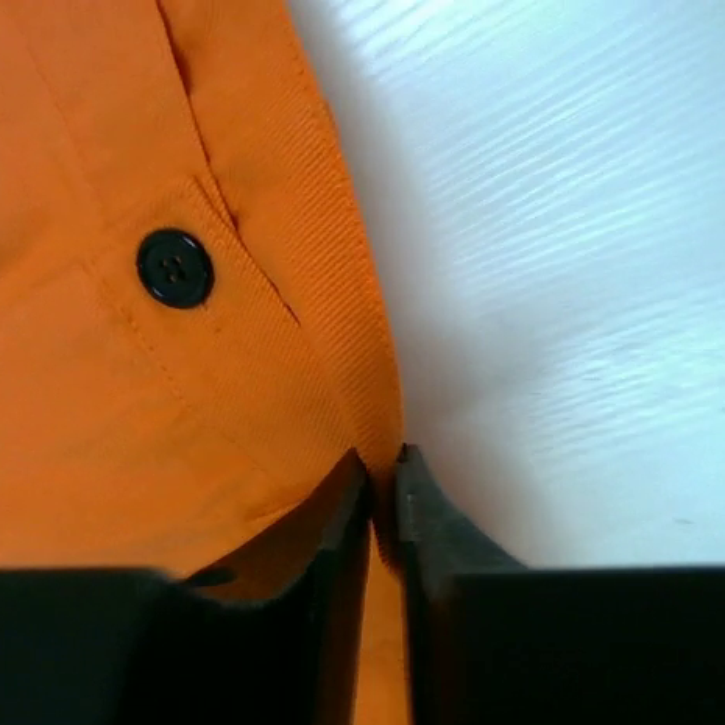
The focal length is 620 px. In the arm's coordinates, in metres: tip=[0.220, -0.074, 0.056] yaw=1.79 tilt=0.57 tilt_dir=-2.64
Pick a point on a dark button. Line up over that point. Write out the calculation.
Dark button: pixel (173, 268)
Where the gripper would land: (412, 401)
Error right in the image: about -0.059 m
Error up in the image: about 0.042 m
Image right, in the arm's axes = (cos(yaw), sin(yaw)) = (cos(1.79), sin(1.79)) = (-0.217, 0.976)
Image up, in the arm's axes = (-sin(yaw), cos(yaw)) = (-0.976, -0.217)
Move = error right * image right + error up * image up = -0.059 * (-0.217, 0.976) + 0.042 * (-0.976, -0.217) = (-0.028, -0.067) m
New position = tip + move = (0.220, -0.074) + (-0.028, -0.067) = (0.192, -0.141) m
Length of the move = sqrt((-0.028)^2 + (-0.067)^2) = 0.073 m
Lined up before the move (within 0.02 m)? 0.073 >= 0.02, so no
